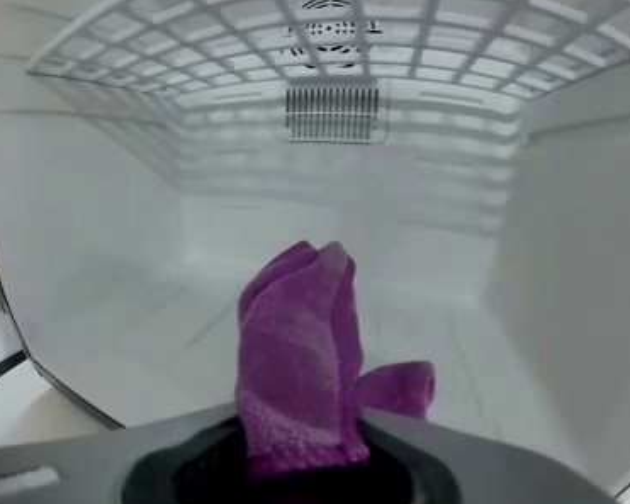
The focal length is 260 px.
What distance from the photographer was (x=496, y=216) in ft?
0.694

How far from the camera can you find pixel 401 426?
77 millimetres

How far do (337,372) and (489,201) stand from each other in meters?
0.215

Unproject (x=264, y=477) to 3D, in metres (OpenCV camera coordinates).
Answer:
(-0.015, 0.072, 0.063)

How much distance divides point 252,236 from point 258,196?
0.146 ft

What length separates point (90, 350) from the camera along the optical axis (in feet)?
0.454

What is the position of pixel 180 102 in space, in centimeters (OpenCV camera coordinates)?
(-14.4, -16.9, 24.4)

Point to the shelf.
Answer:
(355,7)

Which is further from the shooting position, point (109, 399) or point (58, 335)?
point (58, 335)

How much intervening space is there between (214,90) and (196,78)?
2.06 inches

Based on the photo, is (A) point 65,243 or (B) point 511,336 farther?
(B) point 511,336

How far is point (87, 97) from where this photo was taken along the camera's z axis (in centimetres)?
14.6

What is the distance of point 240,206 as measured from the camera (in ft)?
0.870

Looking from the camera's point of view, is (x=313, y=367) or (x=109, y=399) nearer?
(x=313, y=367)

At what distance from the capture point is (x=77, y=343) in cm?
14.0

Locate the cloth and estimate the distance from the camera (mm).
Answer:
[298,355], 86 mm

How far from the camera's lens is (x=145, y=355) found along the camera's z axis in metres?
0.146

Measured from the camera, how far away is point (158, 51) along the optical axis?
0.134 m

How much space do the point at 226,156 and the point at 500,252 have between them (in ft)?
0.936
